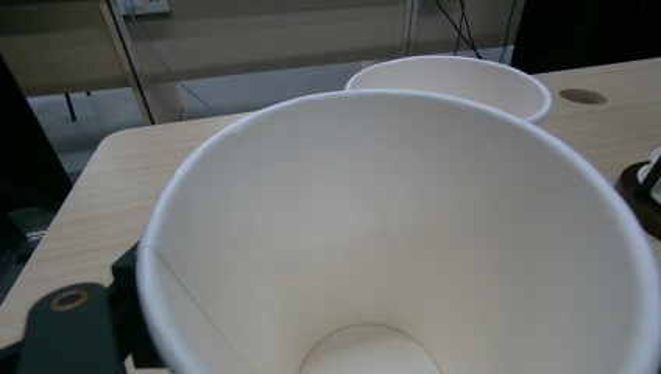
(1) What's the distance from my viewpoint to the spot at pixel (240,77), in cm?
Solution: about 229.6cm
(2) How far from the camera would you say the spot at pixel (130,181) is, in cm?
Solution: about 29.3cm
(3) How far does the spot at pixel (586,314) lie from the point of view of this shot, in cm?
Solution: about 6.5cm
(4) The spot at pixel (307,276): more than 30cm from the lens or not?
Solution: no
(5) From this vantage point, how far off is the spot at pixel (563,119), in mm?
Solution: about 364mm
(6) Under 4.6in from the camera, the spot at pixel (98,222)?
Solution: no
